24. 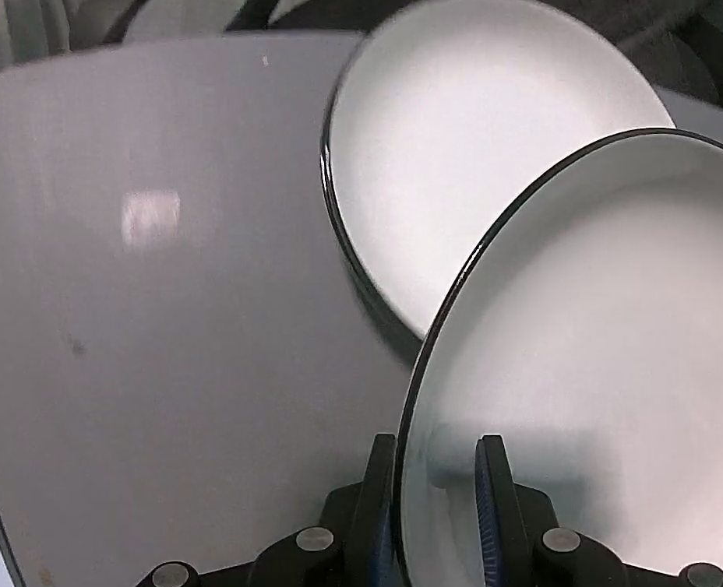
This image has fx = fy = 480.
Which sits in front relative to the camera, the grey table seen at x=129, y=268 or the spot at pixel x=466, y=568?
the spot at pixel x=466, y=568
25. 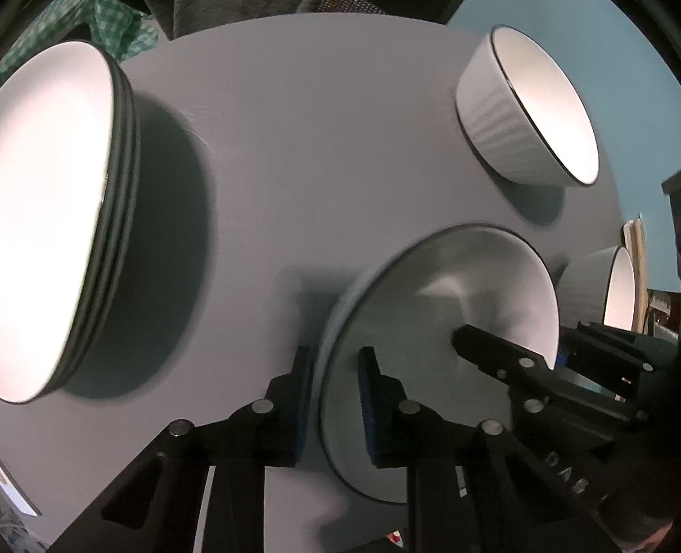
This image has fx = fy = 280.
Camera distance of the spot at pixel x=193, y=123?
11.1 cm
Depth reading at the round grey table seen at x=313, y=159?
13.0 cm
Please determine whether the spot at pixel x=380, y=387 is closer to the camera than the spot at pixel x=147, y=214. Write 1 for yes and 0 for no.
1
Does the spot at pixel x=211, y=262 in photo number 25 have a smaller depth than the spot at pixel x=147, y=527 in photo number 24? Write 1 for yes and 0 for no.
1
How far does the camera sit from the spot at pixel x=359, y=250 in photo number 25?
13.8 cm
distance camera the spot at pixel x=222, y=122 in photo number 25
11.6 cm
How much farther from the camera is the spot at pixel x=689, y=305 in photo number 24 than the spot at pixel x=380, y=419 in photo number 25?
5.4 cm
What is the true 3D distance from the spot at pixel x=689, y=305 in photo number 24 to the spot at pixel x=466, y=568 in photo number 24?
10.4 cm
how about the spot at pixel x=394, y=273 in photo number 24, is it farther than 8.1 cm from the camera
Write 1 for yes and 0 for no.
1
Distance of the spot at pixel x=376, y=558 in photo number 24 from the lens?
7.1 cm
